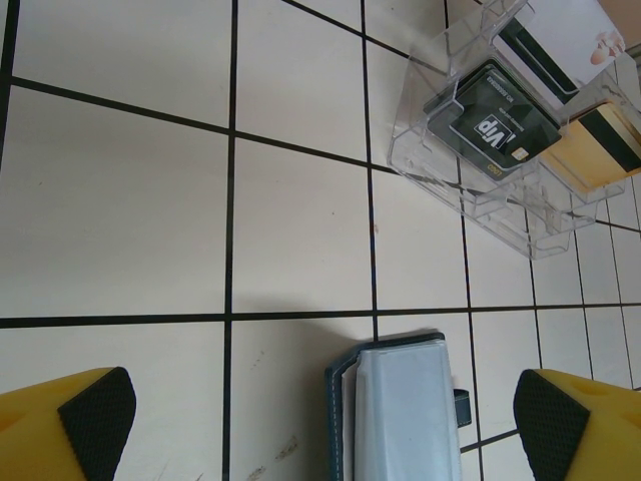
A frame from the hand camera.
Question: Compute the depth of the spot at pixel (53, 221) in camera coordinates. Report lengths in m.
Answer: 0.165 metres

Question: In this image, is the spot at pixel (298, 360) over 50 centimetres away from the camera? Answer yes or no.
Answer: no

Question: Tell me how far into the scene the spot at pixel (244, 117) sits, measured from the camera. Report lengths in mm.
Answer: 224 millimetres

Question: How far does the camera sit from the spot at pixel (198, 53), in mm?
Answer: 214 millimetres

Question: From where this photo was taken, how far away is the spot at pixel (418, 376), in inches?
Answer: 9.9 inches

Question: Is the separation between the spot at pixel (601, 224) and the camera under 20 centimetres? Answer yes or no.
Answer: no

